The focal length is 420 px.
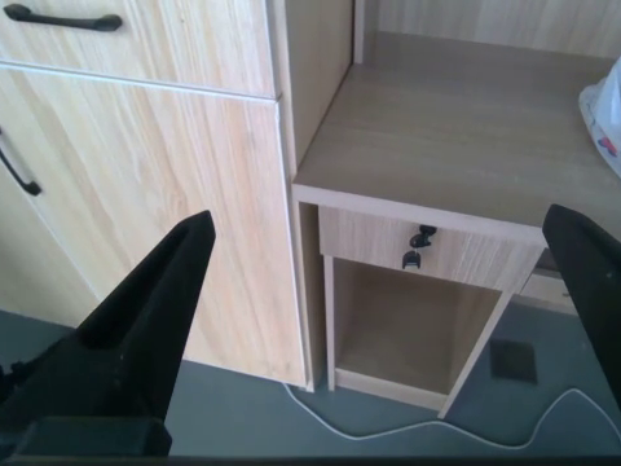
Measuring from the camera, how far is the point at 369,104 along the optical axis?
2.096 ft

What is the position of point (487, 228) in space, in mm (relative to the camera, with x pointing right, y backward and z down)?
(207, -485, -5)

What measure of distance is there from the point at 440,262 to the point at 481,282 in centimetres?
6.9

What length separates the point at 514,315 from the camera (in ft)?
3.769

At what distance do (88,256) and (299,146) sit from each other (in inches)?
19.94

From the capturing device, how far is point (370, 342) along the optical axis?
99.2 centimetres

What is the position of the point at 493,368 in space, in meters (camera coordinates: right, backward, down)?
(0.473, -1.061, 0.351)

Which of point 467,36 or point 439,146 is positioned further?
point 467,36

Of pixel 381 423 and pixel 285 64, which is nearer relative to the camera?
pixel 285 64

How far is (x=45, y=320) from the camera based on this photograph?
3.753 feet

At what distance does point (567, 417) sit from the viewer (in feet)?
3.209

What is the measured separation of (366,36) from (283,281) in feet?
1.414

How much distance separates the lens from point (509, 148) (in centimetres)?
56.4

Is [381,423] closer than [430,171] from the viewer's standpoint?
No

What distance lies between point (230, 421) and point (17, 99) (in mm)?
784

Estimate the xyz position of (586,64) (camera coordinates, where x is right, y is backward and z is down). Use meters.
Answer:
(0.475, -0.703, -0.291)

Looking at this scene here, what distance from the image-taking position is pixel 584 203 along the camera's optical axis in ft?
1.615

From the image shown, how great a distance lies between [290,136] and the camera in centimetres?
50.1

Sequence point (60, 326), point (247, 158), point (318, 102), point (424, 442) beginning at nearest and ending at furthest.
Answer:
point (247, 158) < point (318, 102) < point (424, 442) < point (60, 326)

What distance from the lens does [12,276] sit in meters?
0.993

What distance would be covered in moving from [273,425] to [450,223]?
0.733 meters

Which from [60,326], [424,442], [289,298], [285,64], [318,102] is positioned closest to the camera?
[285,64]

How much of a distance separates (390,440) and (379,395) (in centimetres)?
10.2
